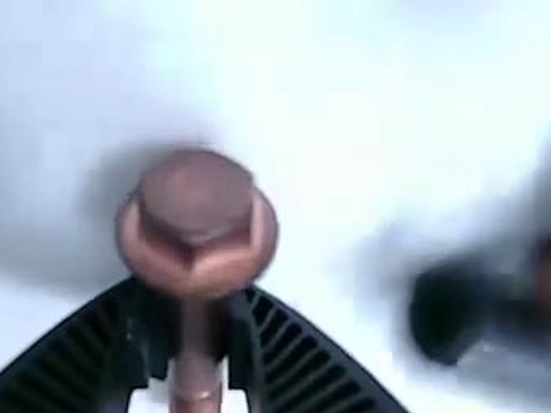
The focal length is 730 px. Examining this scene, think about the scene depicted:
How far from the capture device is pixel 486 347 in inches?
5.53

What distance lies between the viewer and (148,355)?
12.0 centimetres

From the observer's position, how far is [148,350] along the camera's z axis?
0.394 ft

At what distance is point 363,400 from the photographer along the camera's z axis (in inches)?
4.02

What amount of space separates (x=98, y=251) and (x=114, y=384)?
0.109ft

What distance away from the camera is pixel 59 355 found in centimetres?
10.6

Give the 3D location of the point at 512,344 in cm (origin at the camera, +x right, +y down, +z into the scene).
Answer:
(4.4, 2.6, 14.1)

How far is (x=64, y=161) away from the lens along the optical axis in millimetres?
118

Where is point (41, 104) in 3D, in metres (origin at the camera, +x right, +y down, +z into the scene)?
(-0.036, -0.016, 0.110)

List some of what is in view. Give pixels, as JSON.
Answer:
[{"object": "copper hex bolt", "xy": [196, 234]}]

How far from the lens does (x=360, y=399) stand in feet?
0.33

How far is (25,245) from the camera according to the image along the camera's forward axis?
13.0cm
